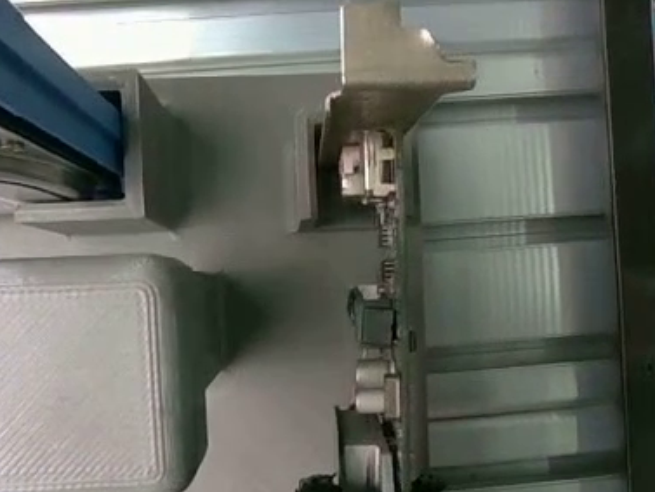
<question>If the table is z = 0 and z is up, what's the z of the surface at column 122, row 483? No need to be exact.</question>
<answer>14cm</answer>
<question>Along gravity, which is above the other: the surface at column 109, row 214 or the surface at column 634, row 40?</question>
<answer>The surface at column 109, row 214</answer>
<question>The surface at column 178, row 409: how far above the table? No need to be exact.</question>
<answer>14cm</answer>
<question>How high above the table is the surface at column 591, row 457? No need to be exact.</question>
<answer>0cm</answer>
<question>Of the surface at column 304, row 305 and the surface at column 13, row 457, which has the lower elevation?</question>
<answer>The surface at column 304, row 305</answer>
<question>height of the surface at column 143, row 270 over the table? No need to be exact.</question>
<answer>14cm</answer>
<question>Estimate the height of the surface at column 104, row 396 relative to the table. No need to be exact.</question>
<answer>14cm</answer>
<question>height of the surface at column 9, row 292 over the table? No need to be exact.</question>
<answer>14cm</answer>
